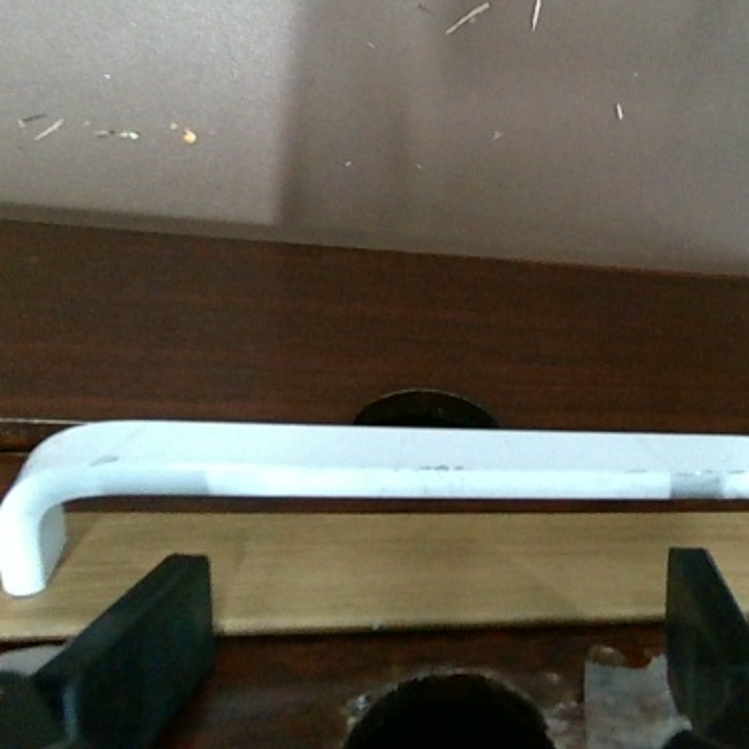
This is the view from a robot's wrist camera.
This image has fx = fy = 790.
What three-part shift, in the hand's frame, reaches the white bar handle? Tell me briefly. I'd say 5 centimetres left, 3 centimetres up and 2 centimetres back.
